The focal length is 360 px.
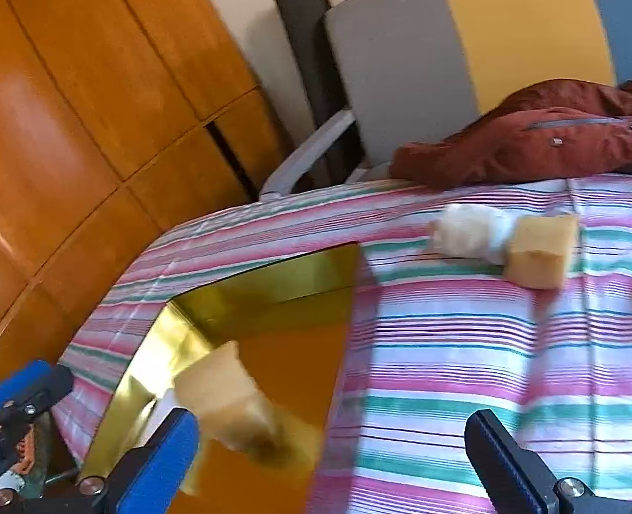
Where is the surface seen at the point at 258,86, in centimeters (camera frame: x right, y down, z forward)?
(-23.9, -71.7, 134.6)

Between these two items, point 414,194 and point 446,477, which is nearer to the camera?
point 446,477

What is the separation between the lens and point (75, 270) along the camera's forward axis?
803 mm

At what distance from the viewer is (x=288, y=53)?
122.3 cm

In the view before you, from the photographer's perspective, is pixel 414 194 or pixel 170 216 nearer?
pixel 414 194

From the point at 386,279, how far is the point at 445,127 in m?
0.715

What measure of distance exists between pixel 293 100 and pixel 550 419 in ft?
4.692

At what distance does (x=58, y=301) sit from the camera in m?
0.757

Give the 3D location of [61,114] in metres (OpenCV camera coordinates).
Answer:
(-0.702, -0.425, 0.737)

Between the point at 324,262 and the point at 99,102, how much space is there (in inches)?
37.03

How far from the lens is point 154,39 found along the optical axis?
95.3 centimetres

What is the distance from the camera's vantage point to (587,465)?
0.431 ft

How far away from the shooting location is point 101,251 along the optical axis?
2.833ft

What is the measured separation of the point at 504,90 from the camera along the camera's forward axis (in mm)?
726

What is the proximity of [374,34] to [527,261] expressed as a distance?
86.4 cm

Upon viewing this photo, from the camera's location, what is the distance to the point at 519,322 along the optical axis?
0.236 metres

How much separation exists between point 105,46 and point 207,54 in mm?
410

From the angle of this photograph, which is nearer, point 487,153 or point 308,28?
point 487,153

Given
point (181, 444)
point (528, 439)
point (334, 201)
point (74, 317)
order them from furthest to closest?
point (74, 317) → point (334, 201) → point (528, 439) → point (181, 444)

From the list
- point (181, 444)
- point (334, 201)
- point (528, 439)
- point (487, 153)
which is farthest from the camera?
point (334, 201)

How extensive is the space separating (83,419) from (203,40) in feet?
4.233

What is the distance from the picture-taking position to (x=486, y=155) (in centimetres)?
36.1

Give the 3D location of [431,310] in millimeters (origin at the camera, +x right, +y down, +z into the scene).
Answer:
(96, 44, 282)
